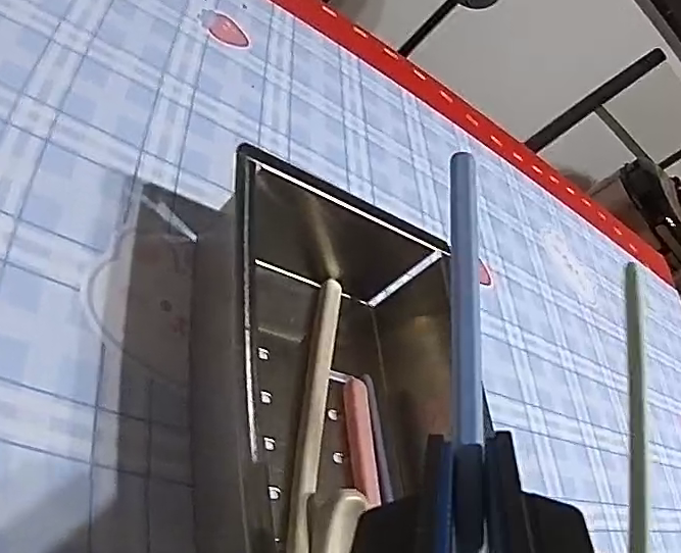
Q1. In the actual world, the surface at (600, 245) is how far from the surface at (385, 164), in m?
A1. About 0.272 metres.

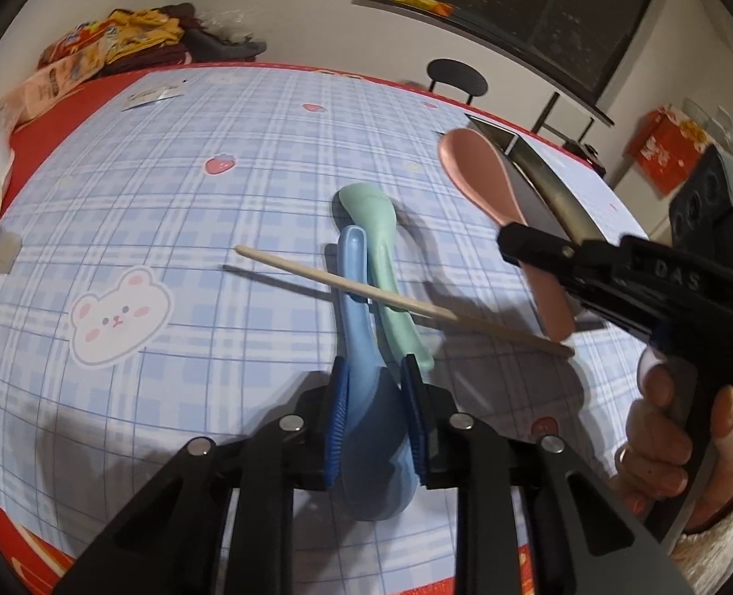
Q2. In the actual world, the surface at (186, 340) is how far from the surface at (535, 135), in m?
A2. About 0.747 metres.

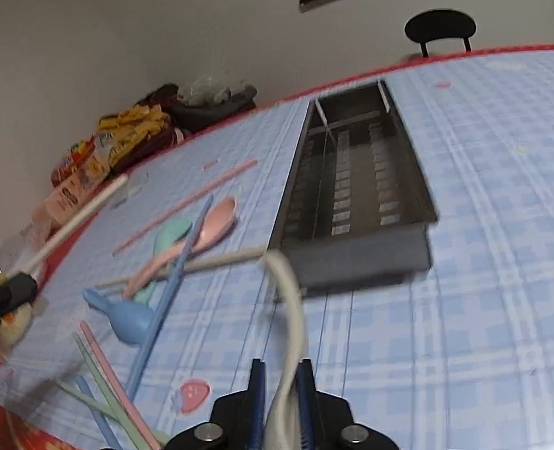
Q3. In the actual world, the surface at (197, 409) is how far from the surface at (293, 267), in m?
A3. About 0.103 metres.

